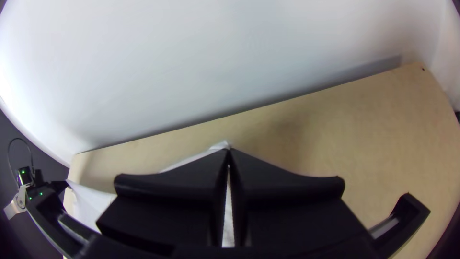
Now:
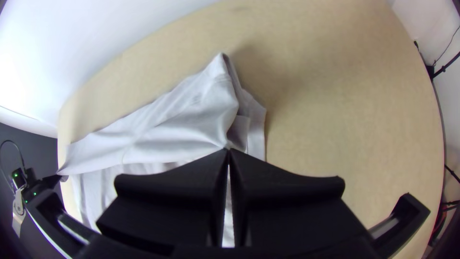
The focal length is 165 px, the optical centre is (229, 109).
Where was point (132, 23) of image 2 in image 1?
[148, 109]
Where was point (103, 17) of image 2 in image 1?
[113, 94]
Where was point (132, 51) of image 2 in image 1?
[147, 143]
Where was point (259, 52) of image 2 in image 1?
hidden
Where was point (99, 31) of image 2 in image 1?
[111, 107]
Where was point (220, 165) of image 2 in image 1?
on the gripper
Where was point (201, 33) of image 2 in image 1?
hidden
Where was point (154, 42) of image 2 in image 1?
[172, 145]
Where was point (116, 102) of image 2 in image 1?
hidden
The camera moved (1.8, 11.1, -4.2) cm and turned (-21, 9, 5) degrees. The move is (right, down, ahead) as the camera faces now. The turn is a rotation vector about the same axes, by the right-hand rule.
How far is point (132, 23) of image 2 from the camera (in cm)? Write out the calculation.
In image 1: (148, 109)
Lens distortion: too large to triangulate
Estimated depth ≈ 28.7 cm
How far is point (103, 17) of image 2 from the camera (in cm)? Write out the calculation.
In image 1: (113, 94)
Lens distortion: too large to triangulate
Estimated depth ≈ 23.4 cm
